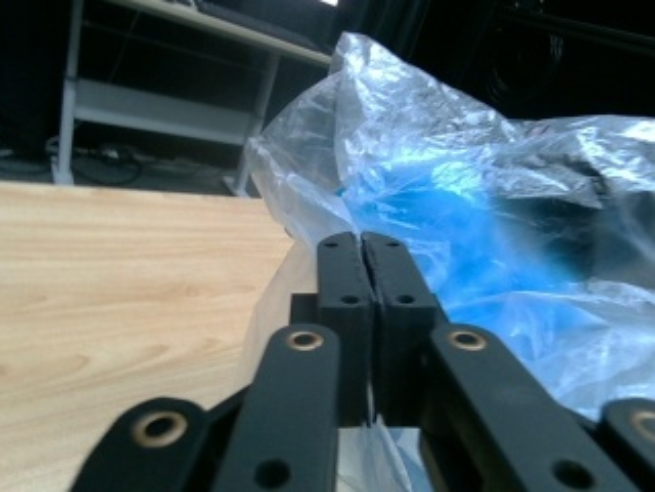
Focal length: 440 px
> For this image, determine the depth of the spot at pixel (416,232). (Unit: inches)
6.0
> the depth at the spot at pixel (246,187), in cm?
205.1
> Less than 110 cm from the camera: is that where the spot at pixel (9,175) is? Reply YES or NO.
NO
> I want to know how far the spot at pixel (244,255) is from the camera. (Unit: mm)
435
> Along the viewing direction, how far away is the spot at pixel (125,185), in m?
1.754
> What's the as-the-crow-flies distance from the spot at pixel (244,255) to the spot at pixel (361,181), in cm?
30.1
